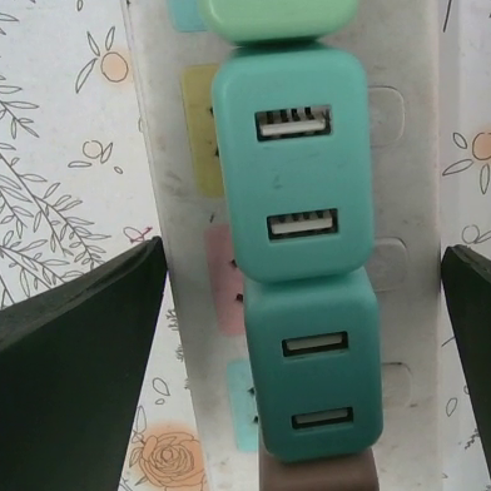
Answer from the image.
Looking at the picture, are the fingertips to the right or to the left of the power strip?
left
To place the teal plug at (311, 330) at the power strip, which direction across the image would it travel, left or right?
right
In this photo, which way must the power strip travel vertically to reach the teal plug: up or down?
down
